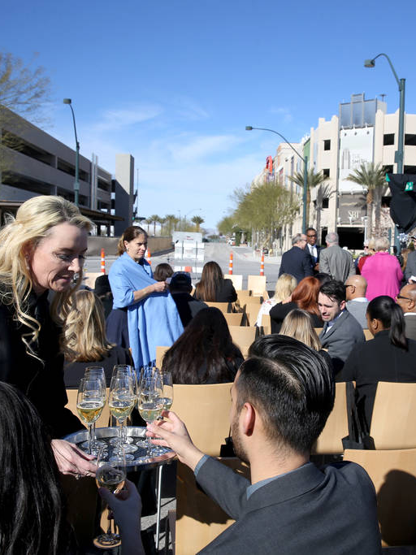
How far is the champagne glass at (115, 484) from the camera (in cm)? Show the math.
Edge pixels: (107, 449), (103, 548)
Physical size ≈ 32.7 cm
Size in the image = √((107 - 103)² + (548 - 449)²) = 99 px
Focal length ≈ 530 px
Depth = focal length · physical size / size in the image = 530 · 32.7 / 99 = 175.1 cm
